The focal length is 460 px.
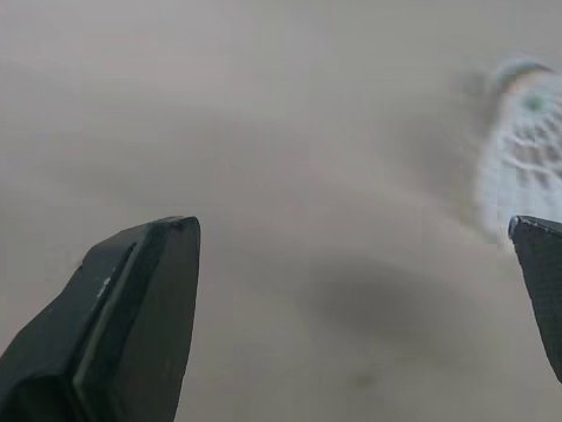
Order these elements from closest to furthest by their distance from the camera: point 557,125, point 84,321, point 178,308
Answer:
1. point 84,321
2. point 178,308
3. point 557,125

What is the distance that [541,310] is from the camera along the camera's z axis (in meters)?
0.09

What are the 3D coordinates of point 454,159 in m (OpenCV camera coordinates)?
(0.061, -0.018, 0.160)

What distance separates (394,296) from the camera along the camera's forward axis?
0.391 feet

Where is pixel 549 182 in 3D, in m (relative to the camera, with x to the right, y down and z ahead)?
(0.093, -0.010, 0.153)

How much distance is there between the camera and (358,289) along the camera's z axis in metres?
0.12

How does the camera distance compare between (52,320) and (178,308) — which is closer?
(52,320)

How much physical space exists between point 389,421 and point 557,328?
3.5cm

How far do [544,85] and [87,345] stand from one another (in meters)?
0.19

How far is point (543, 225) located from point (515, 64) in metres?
0.13

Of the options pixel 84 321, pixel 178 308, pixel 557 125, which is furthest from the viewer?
pixel 557 125

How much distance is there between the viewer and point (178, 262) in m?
0.09

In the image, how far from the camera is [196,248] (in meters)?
0.10

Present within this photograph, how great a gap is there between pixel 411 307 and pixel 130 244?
71mm

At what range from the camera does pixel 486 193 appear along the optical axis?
15.0cm

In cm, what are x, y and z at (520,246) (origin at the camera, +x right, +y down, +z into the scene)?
(5.1, 0.8, 9.5)

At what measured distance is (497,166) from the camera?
0.515ft

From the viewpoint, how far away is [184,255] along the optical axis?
8.9cm

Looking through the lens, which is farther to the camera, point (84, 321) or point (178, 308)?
point (178, 308)

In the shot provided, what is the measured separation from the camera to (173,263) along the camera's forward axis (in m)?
0.08
